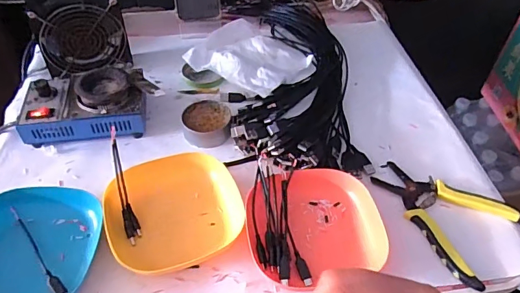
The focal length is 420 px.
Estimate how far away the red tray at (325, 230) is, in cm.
45.4
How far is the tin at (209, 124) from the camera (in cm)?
56.1
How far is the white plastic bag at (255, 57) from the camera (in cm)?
65.6
